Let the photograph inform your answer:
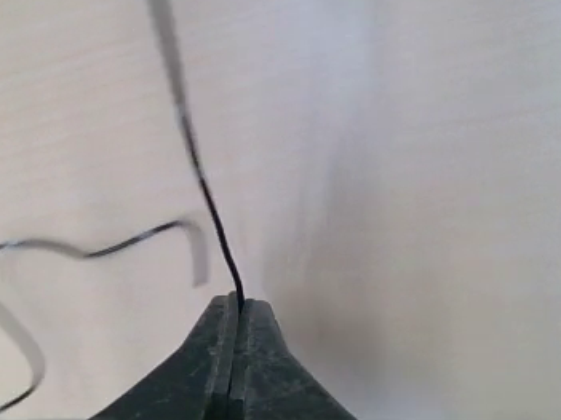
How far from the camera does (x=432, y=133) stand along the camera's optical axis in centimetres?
16.2

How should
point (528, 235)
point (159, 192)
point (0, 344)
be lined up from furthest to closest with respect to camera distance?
point (0, 344), point (159, 192), point (528, 235)

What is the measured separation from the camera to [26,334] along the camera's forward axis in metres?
0.20

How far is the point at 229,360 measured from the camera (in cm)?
10.1

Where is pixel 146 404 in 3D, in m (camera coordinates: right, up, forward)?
(-0.018, -0.026, 0.082)

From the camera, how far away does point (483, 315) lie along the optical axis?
16.2cm

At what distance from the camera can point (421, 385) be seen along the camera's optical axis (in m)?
0.17

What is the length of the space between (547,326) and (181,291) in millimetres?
101

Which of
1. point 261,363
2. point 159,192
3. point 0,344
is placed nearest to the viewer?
point 261,363

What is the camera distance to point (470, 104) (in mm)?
159

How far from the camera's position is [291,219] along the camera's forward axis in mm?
174

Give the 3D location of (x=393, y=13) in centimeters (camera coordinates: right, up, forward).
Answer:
(2.9, 5.0, 16.2)

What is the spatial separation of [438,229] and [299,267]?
3.9cm

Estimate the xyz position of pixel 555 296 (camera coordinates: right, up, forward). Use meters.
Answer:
(0.069, -0.022, 0.157)

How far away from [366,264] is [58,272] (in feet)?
0.32

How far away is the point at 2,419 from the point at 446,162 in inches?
6.68

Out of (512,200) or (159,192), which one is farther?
(159,192)

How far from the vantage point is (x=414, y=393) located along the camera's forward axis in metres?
0.17

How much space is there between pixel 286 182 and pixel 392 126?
32 mm

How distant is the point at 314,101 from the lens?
0.17m

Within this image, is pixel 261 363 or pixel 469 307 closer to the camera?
pixel 261 363

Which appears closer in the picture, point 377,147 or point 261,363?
point 261,363

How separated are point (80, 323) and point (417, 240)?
0.357ft
